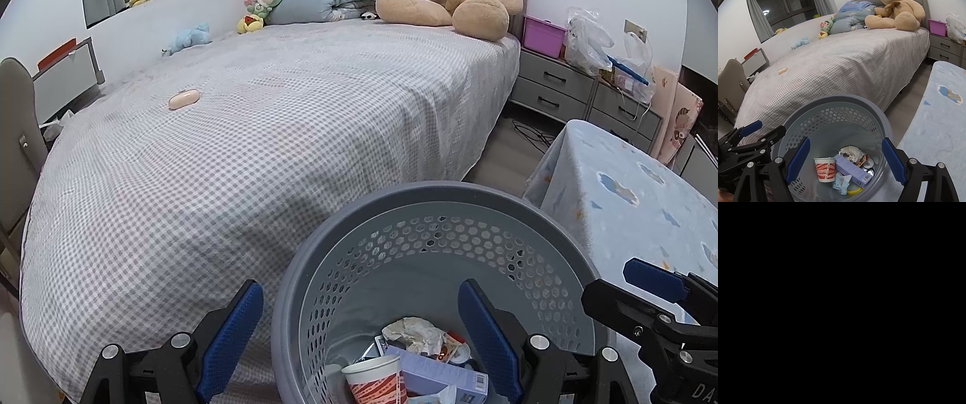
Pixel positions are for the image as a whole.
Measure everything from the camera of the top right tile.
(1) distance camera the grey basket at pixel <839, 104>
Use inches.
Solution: 11.2
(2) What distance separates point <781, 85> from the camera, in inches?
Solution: 12.9
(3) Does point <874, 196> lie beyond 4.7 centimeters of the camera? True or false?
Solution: True
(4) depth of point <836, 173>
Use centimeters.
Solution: 32.3
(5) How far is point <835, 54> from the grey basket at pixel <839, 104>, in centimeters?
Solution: 22.7
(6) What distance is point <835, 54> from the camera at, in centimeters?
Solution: 40.2
